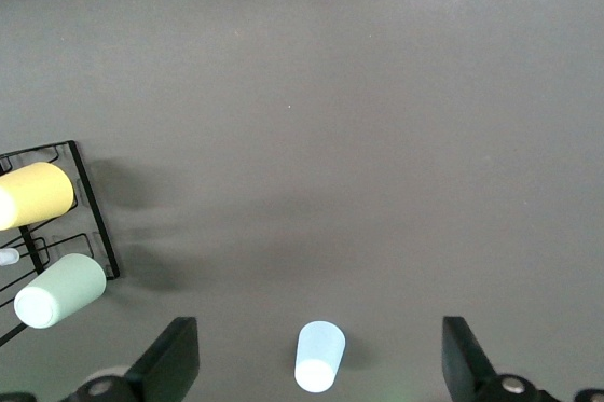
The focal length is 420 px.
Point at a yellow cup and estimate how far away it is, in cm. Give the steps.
Pixel: (30, 194)
Edge pixels: (22, 168), (35, 220)
Size in pixels = √((35 − 22)² + (220 − 168)²) = 54 px
Physical size ≈ 6.9 cm
Depth = focal length × physical size ÷ size in pixels = 420 × 6.9 ÷ 54 = 53.7 cm
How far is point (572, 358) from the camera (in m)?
0.651
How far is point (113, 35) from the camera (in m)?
0.565
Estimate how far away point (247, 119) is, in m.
0.583
